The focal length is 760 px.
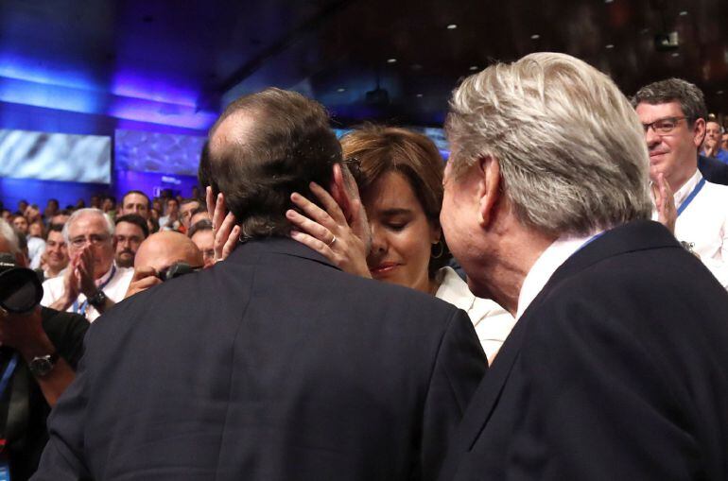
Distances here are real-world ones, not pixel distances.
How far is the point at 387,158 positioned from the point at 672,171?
147 cm

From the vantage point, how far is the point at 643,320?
78 centimetres

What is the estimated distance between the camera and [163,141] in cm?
1502

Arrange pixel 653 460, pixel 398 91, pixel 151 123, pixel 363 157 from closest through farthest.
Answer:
1. pixel 653 460
2. pixel 363 157
3. pixel 398 91
4. pixel 151 123

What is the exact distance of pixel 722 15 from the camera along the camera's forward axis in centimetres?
900

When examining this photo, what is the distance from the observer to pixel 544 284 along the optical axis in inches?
38.2

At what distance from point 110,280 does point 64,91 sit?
400 inches

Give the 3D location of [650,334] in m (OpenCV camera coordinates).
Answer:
(0.29, 0.10, 0.77)

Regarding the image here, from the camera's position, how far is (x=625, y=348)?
76cm

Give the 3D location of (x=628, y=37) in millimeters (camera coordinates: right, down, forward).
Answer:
(3449, -2653, 9867)

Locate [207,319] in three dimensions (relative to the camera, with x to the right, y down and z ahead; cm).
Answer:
(-23, 12, 111)

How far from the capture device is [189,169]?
611 inches

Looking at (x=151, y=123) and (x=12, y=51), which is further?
(x=151, y=123)

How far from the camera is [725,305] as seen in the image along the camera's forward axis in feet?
2.73

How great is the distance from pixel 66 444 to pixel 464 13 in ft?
26.7

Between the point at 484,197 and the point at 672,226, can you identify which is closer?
the point at 484,197

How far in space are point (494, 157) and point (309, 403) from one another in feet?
1.39

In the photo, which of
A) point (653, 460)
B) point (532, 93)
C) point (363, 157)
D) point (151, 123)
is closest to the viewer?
point (653, 460)

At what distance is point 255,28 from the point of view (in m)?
8.80

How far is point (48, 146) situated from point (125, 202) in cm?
950

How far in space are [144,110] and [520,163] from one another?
45.3 feet

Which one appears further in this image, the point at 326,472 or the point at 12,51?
the point at 12,51

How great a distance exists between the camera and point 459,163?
112 centimetres
